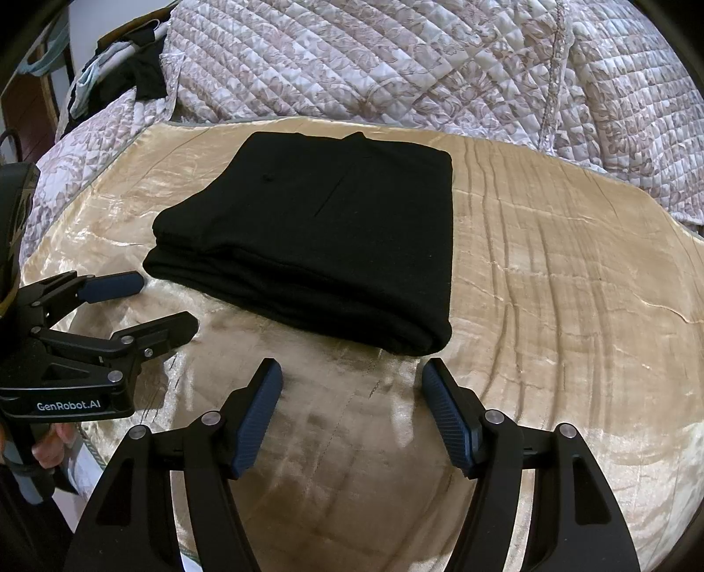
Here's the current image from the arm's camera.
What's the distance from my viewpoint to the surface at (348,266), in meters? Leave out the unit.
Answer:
0.114
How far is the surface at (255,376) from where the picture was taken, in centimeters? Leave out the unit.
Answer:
9.6
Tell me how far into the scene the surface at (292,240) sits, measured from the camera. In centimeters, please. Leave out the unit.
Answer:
12.8
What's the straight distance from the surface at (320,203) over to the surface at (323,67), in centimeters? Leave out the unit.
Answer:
36.7
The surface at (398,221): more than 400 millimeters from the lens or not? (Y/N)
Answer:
N.
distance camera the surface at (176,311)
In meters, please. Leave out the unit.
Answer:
0.144
